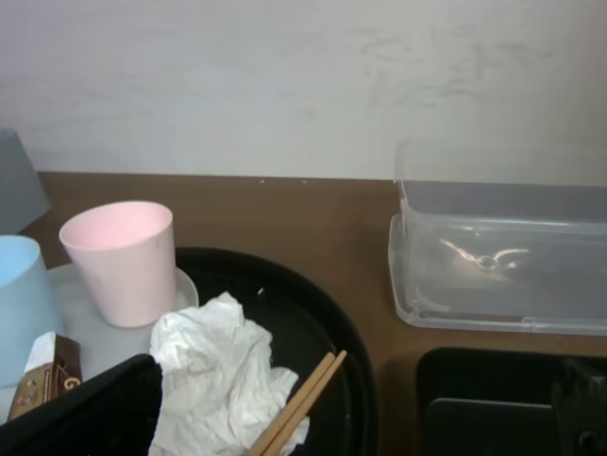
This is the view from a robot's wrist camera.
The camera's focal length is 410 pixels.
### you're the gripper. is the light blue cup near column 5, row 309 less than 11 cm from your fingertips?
no

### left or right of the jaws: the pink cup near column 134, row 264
left

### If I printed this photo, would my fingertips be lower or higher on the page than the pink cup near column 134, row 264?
lower

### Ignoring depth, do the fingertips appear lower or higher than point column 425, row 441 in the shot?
higher

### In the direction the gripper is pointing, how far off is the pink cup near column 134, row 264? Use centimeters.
18.5 cm

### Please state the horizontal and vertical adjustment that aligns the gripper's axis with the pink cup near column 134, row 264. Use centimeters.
16.0 cm to the left / 7.6 cm down

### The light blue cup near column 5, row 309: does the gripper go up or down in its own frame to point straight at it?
down

